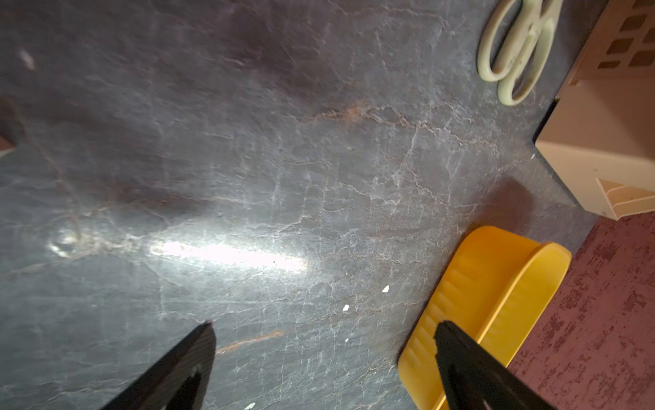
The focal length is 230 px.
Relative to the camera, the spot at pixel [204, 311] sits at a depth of 5.9 inches.
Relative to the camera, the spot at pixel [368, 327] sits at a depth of 9.7 inches.
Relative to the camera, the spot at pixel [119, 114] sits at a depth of 3.9 inches.
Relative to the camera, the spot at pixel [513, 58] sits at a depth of 7.2 inches.
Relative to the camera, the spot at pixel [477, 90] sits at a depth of 7.7 inches.
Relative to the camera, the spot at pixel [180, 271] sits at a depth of 5.3 inches.
